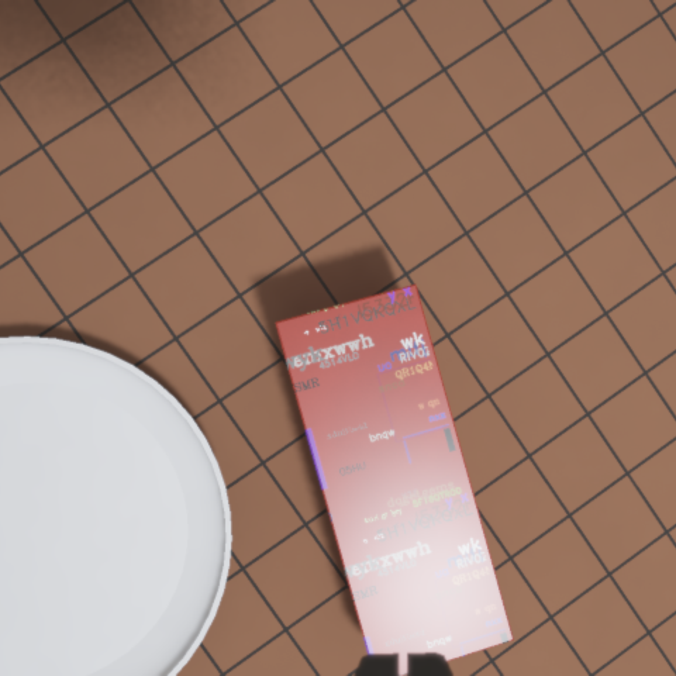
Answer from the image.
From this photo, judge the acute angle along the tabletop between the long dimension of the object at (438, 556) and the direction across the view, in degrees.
74
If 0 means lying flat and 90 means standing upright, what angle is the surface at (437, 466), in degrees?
0
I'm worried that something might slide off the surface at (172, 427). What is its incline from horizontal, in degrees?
26
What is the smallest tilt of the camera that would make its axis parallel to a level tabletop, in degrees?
88
